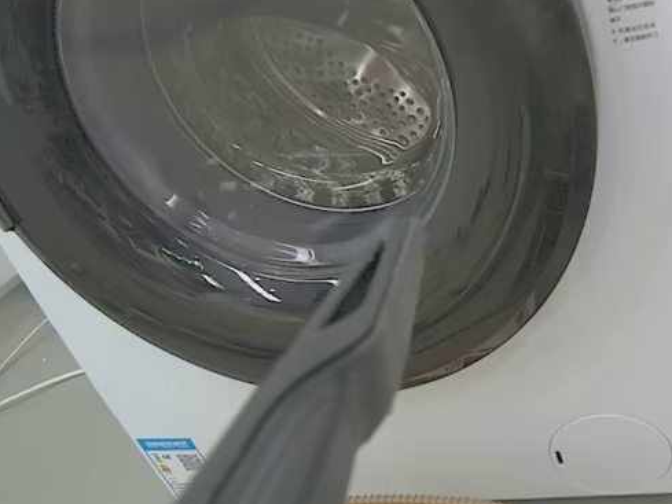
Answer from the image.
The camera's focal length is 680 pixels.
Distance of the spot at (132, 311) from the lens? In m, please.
0.642
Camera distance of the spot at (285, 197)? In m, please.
0.627
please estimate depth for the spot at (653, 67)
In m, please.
0.394
